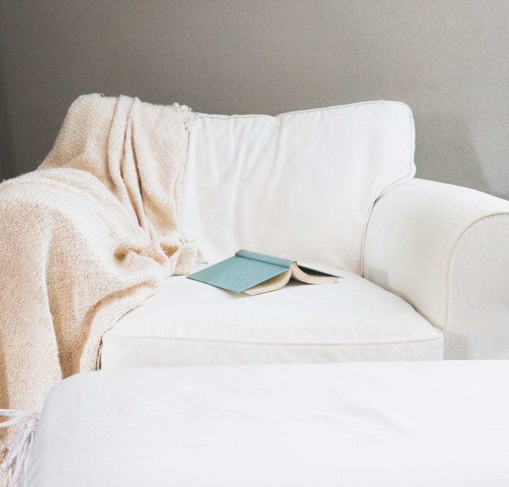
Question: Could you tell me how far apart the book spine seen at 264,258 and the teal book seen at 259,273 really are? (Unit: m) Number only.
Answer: 0.09

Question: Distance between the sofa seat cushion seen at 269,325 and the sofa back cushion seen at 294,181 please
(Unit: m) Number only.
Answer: 0.53

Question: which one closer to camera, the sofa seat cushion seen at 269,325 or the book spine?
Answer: sofa seat cushion

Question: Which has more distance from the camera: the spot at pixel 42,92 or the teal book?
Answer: spot at pixel 42,92

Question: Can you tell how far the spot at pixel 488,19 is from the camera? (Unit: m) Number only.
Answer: 2.20

